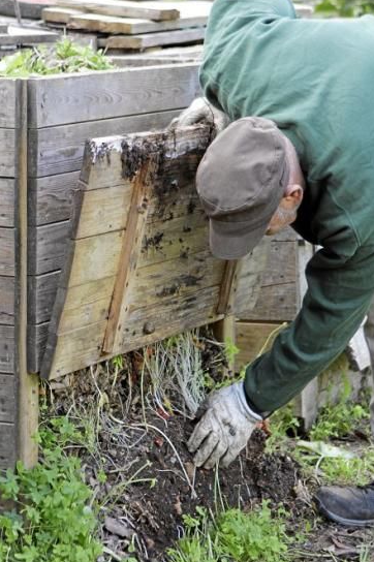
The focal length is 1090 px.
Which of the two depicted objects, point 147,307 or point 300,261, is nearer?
point 147,307

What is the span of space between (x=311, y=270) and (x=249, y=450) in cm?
103

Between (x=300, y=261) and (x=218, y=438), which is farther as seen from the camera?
(x=300, y=261)

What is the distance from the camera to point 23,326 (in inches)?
139

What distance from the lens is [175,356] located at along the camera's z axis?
14.0 feet

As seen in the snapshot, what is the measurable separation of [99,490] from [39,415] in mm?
345

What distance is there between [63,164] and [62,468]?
103 cm

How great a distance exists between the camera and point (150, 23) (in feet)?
16.0

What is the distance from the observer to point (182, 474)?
411 centimetres

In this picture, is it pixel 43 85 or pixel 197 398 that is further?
pixel 197 398

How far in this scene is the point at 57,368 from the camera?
3.59 meters

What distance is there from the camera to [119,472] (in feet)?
12.9

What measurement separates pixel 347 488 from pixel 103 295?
147 centimetres

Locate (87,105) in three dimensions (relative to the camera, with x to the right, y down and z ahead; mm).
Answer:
(-325, -570, 3563)

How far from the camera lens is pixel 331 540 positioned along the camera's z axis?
13.9 ft

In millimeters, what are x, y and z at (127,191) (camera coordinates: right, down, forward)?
(-193, -290, 3554)

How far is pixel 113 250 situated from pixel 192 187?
16.7 inches

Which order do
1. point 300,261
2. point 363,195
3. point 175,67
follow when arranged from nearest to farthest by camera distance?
point 363,195 < point 175,67 < point 300,261

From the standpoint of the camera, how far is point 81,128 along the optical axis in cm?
355

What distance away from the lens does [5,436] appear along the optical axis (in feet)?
12.0

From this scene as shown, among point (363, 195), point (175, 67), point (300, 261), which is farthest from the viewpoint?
point (300, 261)

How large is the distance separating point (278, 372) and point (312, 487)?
95 centimetres

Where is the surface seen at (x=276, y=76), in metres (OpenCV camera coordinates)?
(0.28, -0.64, 3.44)
